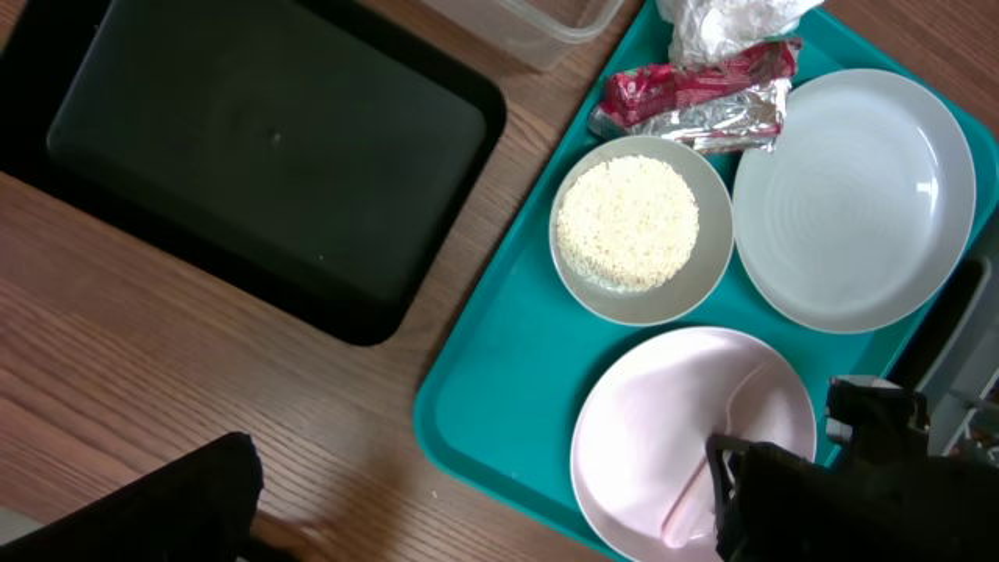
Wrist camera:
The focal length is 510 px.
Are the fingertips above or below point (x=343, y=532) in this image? Above.
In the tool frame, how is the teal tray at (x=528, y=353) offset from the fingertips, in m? Right: 0.02 m, down: 0.14 m, forward: 0.24 m.
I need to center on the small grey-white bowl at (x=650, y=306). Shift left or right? Right.
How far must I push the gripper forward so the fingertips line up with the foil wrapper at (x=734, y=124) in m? 0.26 m.
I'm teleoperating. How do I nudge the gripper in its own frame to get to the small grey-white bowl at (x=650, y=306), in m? Right: 0.10 m, down: 0.10 m, forward: 0.24 m.
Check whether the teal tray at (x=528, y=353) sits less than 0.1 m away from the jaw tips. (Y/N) N.
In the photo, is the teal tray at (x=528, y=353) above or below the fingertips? Above.
